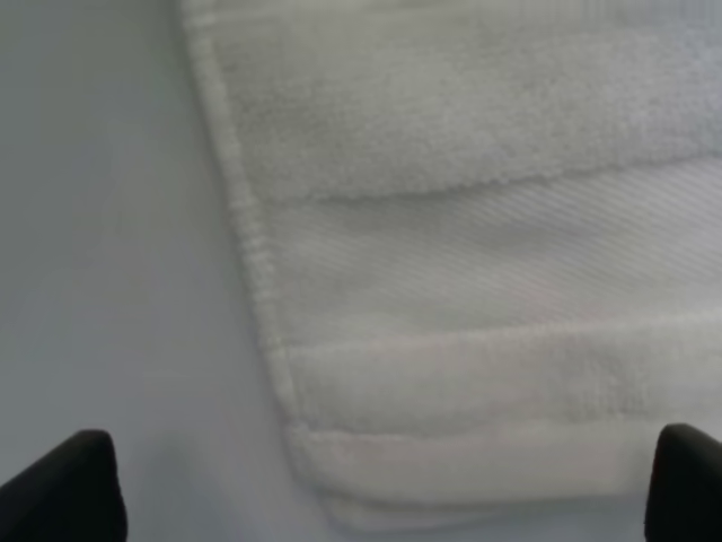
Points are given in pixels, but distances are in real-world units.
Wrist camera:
**Question:** What distance is there between pixel 420,473 and pixel 344,477?
**Answer:** 1.6 centimeters

**Question:** Which of these two is further from the camera: pixel 464,361, pixel 314,76?
**Answer:** pixel 464,361

**Question:** Checking: how far is pixel 649,392 from pixel 275,439?
**Answer:** 7.6 centimeters

**Question:** Tell me how far into the scene pixel 275,439 sits, measured from the camera.
**Answer:** 14.6 centimeters

**Question:** How far is pixel 420,473 from me, looking through this camera?
**Answer:** 14.0 centimeters

**Question:** Could you work out the distance between pixel 314,76 and pixel 464,361?
**Answer:** 6.0 centimeters

**Question:** camera to pixel 649,392 distance pls
**Answer:** 13.5 centimeters

